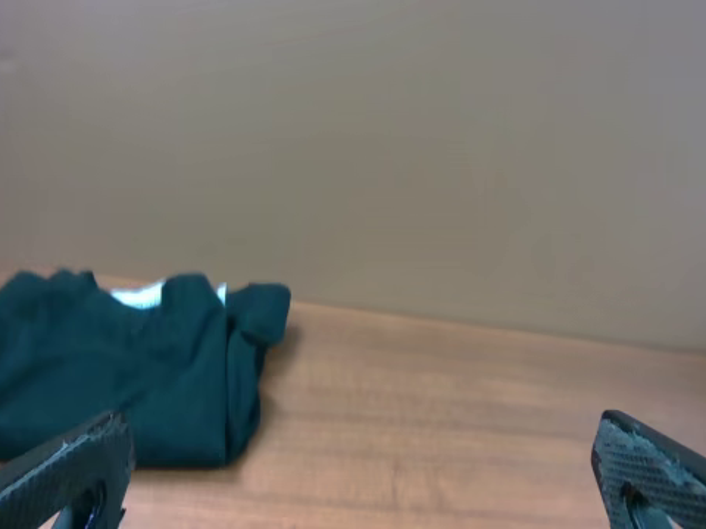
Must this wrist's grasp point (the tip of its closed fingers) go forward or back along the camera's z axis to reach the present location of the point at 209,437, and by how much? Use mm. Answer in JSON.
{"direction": "forward", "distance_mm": 252}

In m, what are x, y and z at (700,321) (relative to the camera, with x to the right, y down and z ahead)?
(0.524, 0.085, 0.697)

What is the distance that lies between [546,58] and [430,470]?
1.505 feet

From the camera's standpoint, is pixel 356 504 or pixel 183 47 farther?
pixel 183 47

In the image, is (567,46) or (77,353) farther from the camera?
(567,46)

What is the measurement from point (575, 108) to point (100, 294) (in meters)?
0.58

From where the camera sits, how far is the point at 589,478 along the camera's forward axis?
0.42 meters

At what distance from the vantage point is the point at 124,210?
0.60 metres

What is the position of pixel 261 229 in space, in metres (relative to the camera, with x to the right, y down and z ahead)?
(-0.117, -0.044, 0.614)

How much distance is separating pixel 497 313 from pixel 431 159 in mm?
246

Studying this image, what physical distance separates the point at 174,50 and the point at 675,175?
631mm

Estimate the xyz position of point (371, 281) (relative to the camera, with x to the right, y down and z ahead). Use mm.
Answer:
(25, 23, 648)

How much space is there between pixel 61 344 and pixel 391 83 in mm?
424

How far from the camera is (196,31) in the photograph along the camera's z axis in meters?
0.52

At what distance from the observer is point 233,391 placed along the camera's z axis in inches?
15.15

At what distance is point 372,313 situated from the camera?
0.66m

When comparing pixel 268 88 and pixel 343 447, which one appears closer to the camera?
pixel 343 447

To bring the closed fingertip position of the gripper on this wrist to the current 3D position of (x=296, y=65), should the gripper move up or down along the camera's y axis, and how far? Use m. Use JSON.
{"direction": "up", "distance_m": 0.257}

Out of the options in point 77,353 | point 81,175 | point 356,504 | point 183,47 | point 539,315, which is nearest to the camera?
point 356,504

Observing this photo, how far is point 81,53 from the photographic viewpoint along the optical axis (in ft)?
1.72

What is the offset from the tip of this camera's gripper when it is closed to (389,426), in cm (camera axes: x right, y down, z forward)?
(3.2, 11.7, 34.5)

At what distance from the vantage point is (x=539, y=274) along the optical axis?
654 mm

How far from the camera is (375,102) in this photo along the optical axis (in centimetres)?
55.4

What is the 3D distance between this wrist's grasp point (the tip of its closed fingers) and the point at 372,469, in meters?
0.32

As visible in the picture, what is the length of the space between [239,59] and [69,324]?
1.064ft

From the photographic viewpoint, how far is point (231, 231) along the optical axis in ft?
2.01

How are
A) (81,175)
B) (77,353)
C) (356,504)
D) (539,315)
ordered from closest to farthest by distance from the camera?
(356,504), (77,353), (81,175), (539,315)
